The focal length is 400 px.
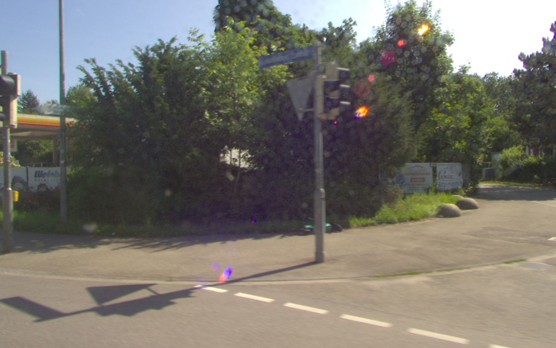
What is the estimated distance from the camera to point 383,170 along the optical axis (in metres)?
12.2

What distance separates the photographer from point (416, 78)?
17150 mm

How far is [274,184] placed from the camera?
445 inches

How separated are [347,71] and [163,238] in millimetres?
5503

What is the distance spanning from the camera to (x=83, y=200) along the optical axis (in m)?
10.9

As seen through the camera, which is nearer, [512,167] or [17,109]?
[17,109]

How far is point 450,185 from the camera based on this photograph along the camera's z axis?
710 inches

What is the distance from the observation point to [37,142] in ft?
185

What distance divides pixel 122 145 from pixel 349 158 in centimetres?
626

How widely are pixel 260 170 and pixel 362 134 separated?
3.42m

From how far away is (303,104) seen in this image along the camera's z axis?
6.96 m

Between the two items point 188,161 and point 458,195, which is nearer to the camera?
point 188,161

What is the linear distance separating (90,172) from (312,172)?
22.3 ft

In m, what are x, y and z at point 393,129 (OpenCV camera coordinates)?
(3.35, -1.25, 11.53)

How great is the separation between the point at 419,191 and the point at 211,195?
1045 centimetres

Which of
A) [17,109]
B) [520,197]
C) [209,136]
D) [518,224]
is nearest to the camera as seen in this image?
[17,109]

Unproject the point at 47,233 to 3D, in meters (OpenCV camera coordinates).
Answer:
(-5.60, 1.38, 9.99)

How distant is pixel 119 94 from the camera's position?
36.3 ft

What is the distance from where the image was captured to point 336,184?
1133 cm

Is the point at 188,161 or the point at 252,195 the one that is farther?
the point at 252,195

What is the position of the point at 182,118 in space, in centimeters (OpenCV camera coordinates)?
(-241, -136, 1027)

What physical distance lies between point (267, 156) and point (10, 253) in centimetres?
664

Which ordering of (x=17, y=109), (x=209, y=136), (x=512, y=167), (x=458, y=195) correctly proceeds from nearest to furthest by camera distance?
(x=17, y=109)
(x=209, y=136)
(x=458, y=195)
(x=512, y=167)
